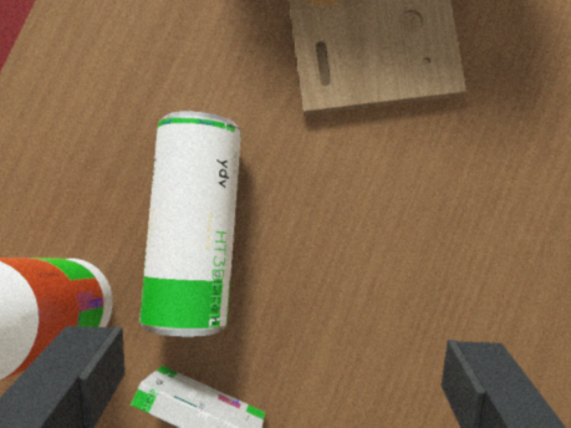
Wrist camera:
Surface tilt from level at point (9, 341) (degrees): 61
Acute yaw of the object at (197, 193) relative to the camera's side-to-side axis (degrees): 87
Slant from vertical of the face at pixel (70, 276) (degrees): 0
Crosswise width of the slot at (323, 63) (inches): 0.3
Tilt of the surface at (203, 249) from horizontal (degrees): 29
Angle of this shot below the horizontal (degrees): 84
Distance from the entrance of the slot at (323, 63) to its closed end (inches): 0.3
